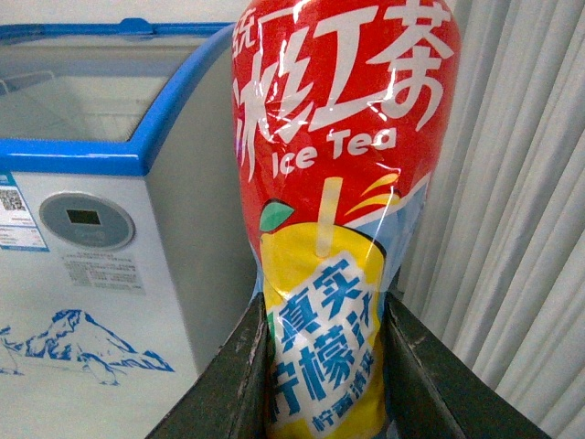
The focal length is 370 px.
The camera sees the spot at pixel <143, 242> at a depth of 40.9 centimeters.
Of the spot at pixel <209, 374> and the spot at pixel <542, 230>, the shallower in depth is the spot at pixel <209, 374>.
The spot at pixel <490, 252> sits 51.2 centimeters from the camera.
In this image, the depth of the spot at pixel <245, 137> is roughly 8.2 centimeters.
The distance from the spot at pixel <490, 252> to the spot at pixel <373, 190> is 51.3 centimeters.
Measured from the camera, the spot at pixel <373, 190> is 7.4 centimeters away.
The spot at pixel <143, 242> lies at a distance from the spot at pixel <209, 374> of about 37.3 centimeters.
